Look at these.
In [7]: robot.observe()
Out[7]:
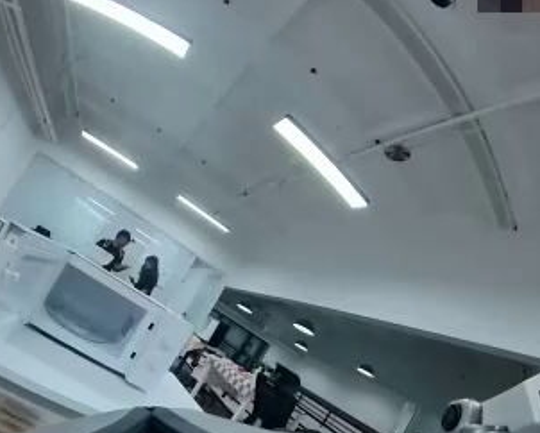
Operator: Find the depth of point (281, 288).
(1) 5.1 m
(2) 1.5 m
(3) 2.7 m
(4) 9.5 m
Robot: 1
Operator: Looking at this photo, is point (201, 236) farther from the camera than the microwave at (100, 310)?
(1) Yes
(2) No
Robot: 1
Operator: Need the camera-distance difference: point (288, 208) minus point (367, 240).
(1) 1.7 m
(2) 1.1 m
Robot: 2
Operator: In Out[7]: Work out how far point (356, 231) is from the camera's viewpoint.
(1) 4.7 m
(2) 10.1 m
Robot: 1
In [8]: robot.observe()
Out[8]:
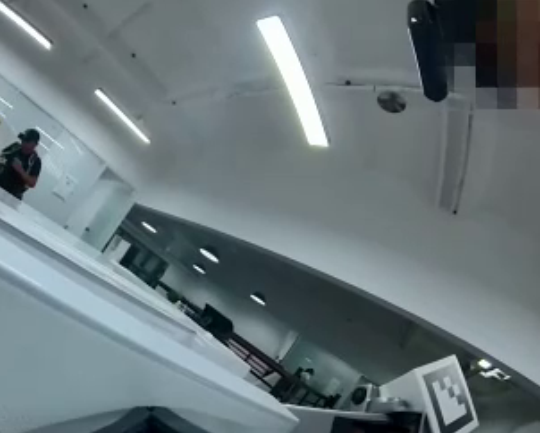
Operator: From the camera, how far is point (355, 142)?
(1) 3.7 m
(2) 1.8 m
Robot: 1
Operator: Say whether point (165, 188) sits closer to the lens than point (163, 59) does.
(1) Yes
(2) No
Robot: 2
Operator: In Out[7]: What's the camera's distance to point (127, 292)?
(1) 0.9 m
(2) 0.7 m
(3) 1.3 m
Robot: 2
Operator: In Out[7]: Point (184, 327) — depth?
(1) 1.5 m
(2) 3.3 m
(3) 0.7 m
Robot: 3
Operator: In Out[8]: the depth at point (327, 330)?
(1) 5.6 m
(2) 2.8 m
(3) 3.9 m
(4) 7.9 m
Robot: 1
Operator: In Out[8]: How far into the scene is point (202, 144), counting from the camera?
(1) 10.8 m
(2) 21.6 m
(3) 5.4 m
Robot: 3
